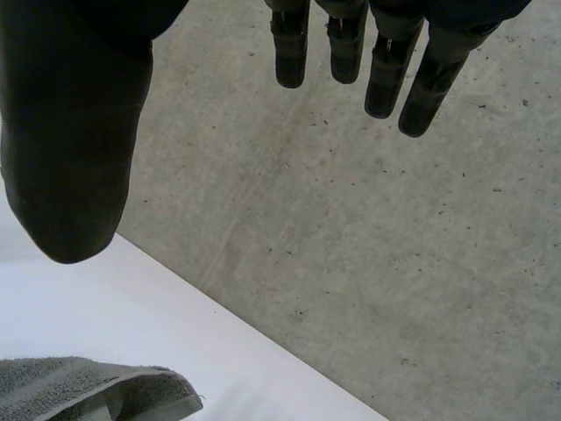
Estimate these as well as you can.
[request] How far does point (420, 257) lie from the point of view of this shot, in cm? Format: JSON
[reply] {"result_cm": 60.9}
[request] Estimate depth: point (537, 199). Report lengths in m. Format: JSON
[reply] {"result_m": 0.560}
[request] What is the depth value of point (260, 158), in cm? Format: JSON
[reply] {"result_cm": 70.3}
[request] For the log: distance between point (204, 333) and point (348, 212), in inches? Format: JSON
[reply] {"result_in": 13.3}
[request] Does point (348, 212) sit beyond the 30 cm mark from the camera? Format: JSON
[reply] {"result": true}
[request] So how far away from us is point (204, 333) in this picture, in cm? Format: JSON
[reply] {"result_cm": 60.3}
